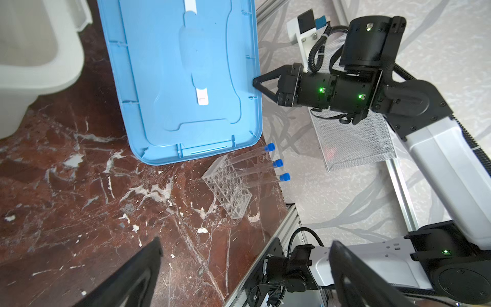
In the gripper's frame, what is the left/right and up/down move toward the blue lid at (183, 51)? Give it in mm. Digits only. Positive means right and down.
[-97, -100]
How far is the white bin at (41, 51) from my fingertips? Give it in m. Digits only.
0.174
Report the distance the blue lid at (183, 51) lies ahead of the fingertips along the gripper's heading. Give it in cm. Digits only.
26.2
